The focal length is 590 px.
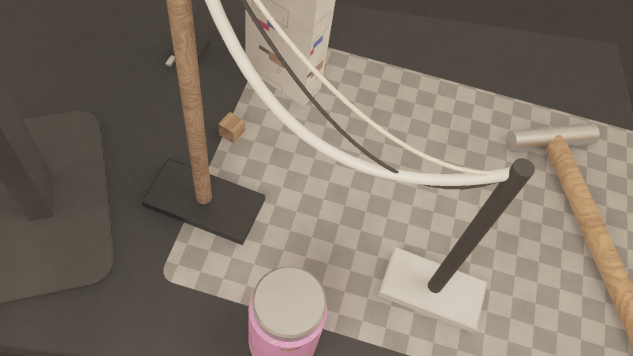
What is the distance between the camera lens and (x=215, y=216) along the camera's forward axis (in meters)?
0.627

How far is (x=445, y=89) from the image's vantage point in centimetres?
77.3

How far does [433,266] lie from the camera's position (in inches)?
24.48

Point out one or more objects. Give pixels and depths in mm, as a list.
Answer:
- hammer [595,233]: 654 mm
- jar [286,319]: 471 mm
- cube [232,127]: 680 mm

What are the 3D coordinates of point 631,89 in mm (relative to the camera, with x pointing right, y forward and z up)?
(954, 1790, 268)

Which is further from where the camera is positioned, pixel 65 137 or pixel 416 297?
pixel 65 137

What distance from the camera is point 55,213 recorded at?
0.616 metres

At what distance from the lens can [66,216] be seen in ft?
2.018

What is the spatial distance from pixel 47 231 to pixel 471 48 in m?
0.584

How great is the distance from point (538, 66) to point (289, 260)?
45.2cm

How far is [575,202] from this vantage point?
0.678 meters

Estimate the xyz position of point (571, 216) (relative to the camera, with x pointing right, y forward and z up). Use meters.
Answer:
(0.297, 0.689, -0.046)

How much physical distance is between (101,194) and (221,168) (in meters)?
0.134

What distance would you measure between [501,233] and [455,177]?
0.251 m

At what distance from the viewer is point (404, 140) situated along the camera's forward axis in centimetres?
72.3

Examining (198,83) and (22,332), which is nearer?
(198,83)

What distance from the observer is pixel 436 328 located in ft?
1.978

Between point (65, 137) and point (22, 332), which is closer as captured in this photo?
point (22, 332)
